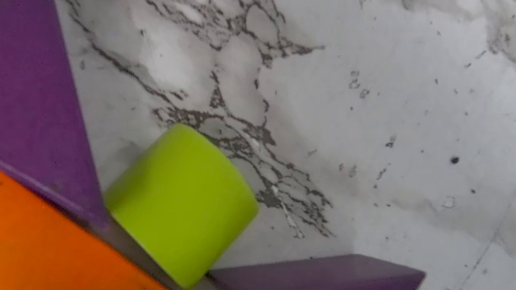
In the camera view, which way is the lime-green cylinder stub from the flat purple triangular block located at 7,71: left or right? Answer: right
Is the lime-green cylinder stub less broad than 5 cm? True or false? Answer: True.
